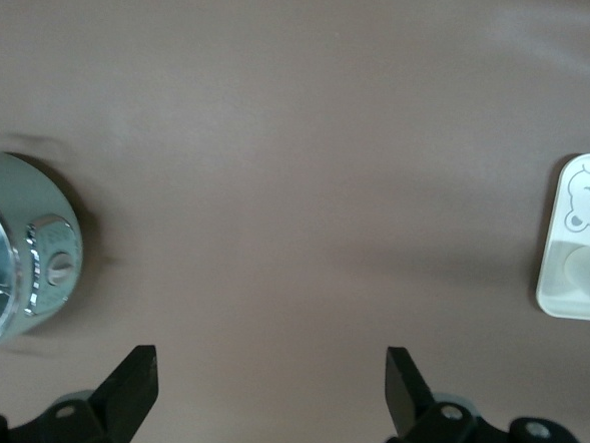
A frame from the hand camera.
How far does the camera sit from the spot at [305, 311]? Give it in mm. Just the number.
551
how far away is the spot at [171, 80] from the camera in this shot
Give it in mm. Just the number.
505
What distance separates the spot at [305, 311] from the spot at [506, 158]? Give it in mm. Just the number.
338
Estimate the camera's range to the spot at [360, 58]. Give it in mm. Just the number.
491
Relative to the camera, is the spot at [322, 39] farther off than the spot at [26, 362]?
No.
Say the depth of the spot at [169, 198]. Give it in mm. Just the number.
532
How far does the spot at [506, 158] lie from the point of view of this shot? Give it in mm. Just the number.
504
